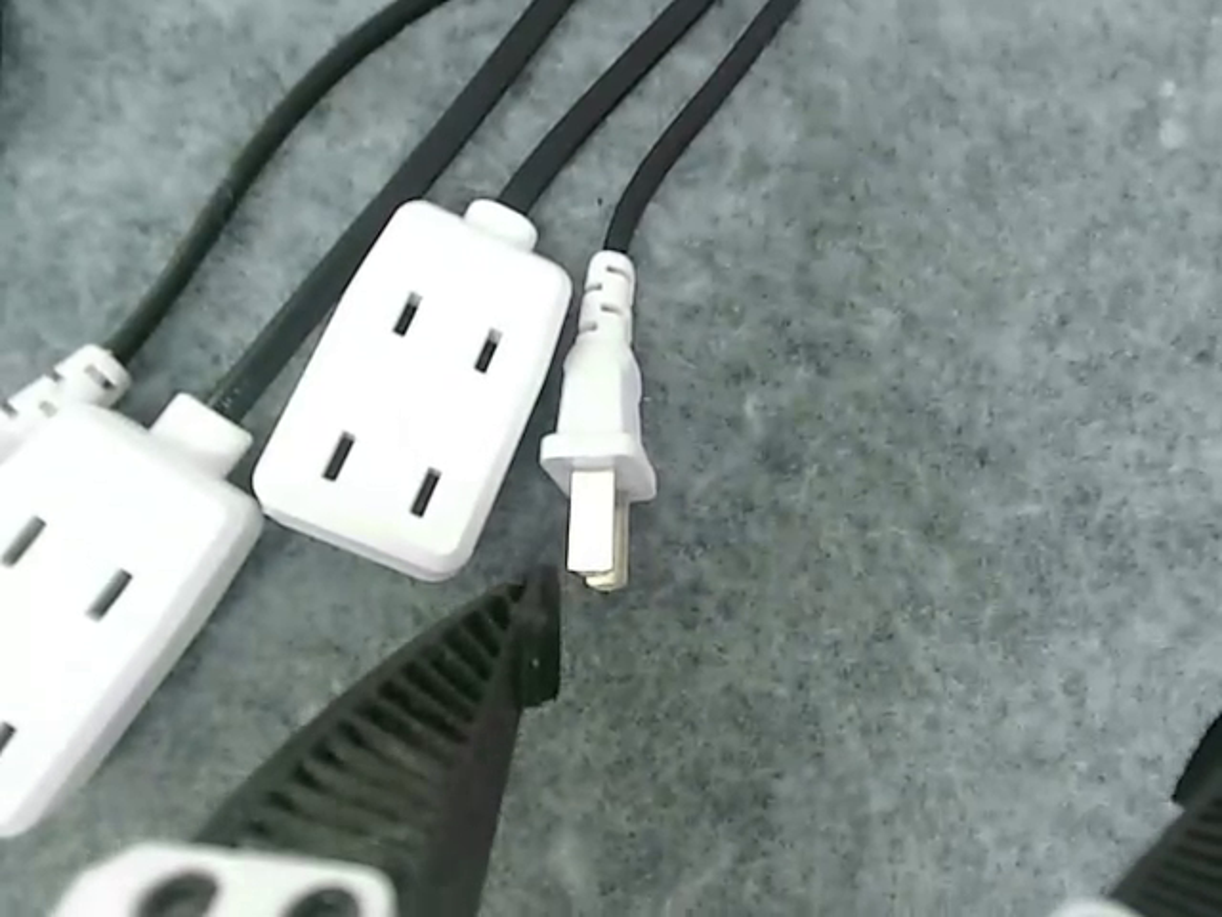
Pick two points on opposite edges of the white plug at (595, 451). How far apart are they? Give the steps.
Real size ≈ 4.4 cm
Edge pixels: (581, 306), (610, 590)
Size in the image = √((610 - 581)² + (590 - 306)²) = 285 px
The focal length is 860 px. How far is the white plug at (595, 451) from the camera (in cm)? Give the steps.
Distance from the camera = focal length × real size / size in the image = 860 × 4.4 / 285 = 13.3 cm
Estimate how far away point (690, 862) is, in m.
0.136
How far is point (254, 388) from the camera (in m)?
0.126
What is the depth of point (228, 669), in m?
0.127
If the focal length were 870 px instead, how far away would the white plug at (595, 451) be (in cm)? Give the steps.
Distance from the camera = focal length × real size / size in the image = 870 × 4.4 / 285 = 13.4 cm
